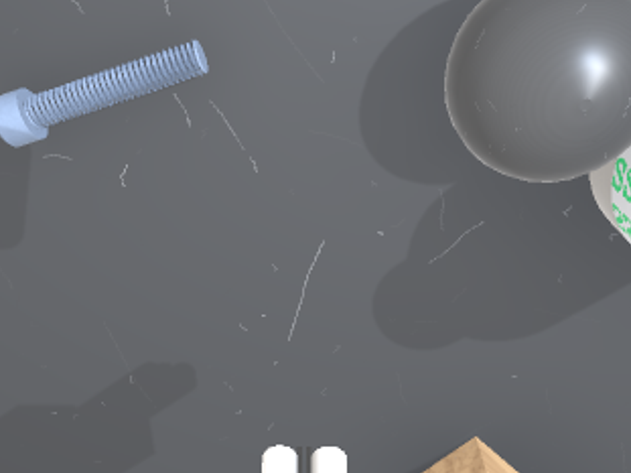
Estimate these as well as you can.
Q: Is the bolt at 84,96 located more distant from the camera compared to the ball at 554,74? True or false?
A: True
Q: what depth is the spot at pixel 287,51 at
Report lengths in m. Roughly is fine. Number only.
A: 0.16
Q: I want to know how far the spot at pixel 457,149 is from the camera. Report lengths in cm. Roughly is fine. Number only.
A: 17
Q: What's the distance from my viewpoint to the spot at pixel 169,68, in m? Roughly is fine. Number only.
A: 0.16
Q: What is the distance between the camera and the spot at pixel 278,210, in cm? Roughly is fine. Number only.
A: 18
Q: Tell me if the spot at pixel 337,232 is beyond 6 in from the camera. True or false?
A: True
